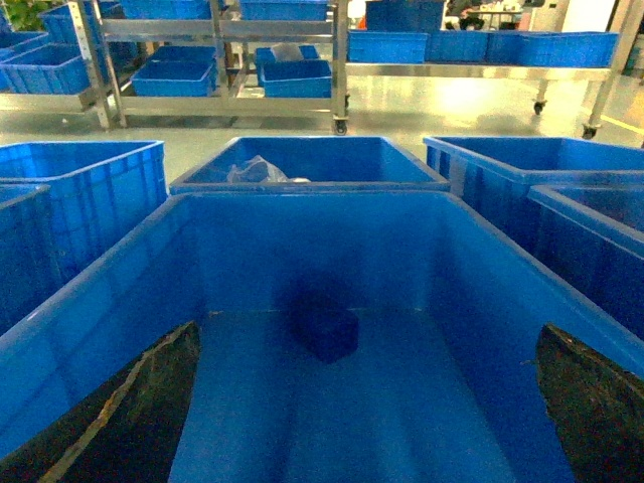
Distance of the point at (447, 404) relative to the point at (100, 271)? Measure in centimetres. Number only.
31.2

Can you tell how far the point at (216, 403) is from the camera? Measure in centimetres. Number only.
38.7

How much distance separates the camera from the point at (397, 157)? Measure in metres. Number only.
0.745

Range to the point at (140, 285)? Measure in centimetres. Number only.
33.5

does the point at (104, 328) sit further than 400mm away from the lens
No

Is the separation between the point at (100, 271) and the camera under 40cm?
Yes

